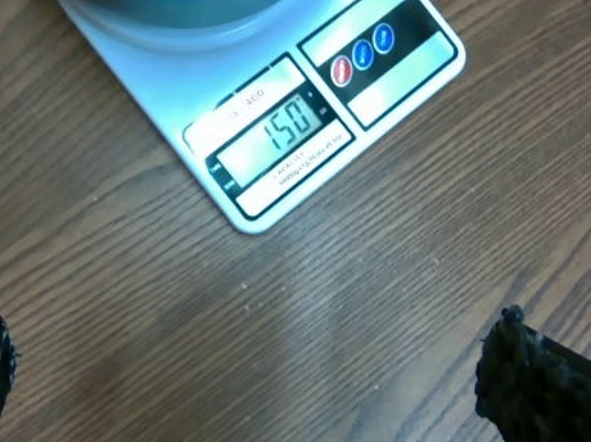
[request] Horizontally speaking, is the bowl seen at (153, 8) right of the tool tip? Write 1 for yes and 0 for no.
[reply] 0
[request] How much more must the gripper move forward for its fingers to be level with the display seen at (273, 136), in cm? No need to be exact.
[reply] 16
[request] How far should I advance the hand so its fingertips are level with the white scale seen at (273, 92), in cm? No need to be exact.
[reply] 17
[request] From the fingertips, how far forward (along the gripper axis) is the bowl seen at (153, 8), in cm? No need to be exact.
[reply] 12
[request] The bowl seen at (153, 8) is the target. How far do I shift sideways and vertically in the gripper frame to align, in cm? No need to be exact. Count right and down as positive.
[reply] -4, -4
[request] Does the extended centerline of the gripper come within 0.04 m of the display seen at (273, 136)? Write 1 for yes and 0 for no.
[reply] 1
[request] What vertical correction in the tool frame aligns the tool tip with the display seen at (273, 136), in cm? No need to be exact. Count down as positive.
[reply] 2
